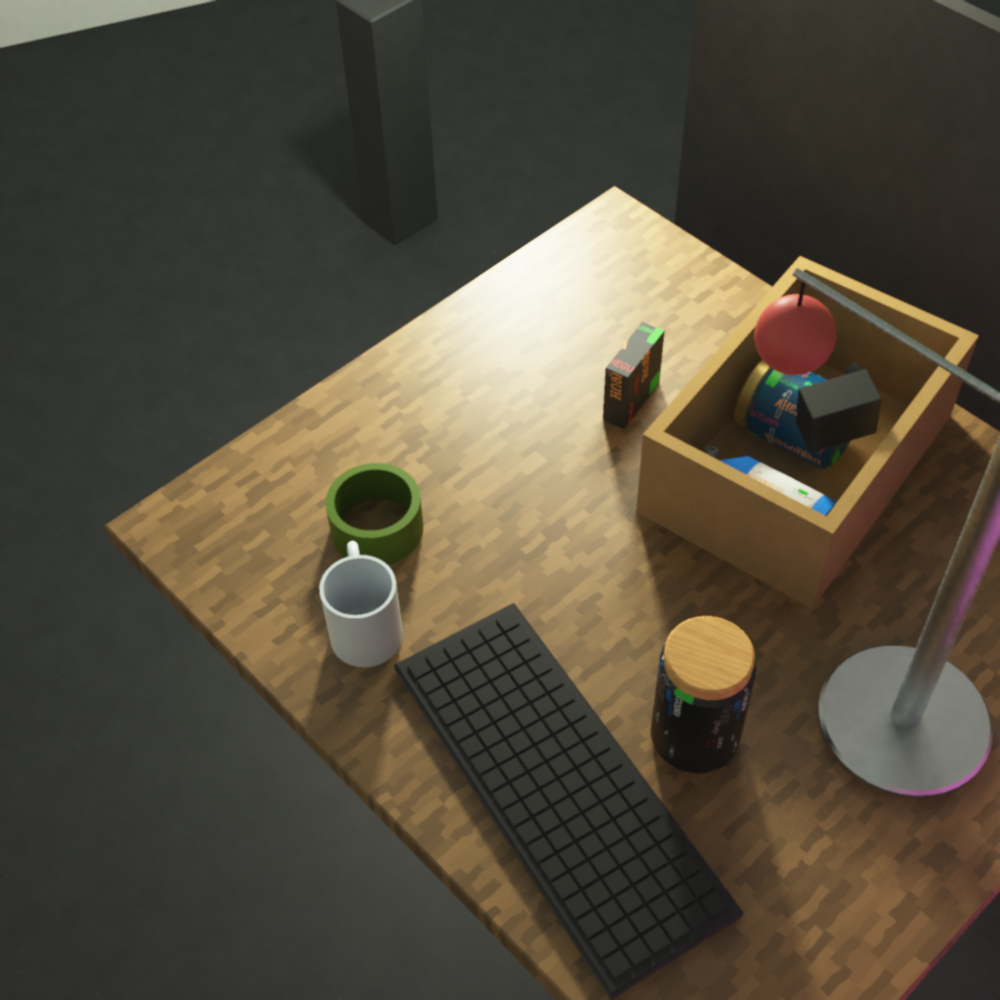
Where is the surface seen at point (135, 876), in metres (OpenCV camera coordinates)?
(-0.526, 0.543, 2.037)

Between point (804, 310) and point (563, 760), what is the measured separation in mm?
463

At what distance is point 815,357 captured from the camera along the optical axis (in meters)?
0.99

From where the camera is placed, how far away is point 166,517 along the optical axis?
4.693ft

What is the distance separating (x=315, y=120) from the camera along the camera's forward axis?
311.0 cm

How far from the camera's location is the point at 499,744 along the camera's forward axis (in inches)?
49.03

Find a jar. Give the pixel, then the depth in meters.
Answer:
(702,694), 1.137 meters

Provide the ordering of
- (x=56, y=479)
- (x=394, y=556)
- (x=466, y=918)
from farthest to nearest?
(x=56, y=479), (x=466, y=918), (x=394, y=556)

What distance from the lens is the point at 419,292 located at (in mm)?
2768

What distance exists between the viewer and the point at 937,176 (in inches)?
60.10

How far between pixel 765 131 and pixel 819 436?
1.664 feet

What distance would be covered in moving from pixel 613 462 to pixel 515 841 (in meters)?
0.44

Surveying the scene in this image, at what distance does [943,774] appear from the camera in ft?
4.01

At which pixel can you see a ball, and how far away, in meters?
(795, 335), 0.987 meters

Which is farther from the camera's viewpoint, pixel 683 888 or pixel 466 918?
pixel 466 918

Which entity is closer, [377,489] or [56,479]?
[377,489]

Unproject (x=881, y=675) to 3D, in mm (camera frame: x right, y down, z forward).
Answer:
(347, 160, 1283)

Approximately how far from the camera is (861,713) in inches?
49.61

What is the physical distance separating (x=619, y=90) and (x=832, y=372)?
1.80 metres
